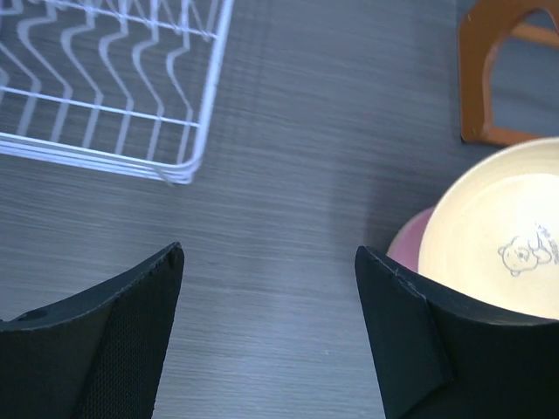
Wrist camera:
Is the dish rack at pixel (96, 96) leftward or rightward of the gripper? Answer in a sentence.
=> Relative to the gripper, the dish rack is on the left.
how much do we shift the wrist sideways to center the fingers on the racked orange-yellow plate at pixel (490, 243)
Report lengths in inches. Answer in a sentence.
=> The left/right gap between the gripper fingers and the racked orange-yellow plate measures 7.0 inches right.
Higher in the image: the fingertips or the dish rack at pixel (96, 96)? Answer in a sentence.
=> In the image, the dish rack at pixel (96, 96) appears higher than the fingertips.
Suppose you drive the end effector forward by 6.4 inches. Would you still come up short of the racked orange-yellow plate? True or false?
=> False
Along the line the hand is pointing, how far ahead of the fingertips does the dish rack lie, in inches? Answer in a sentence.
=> Depth-wise, along the approach, the dish rack lies in front of the fingers by 9.6 inches.
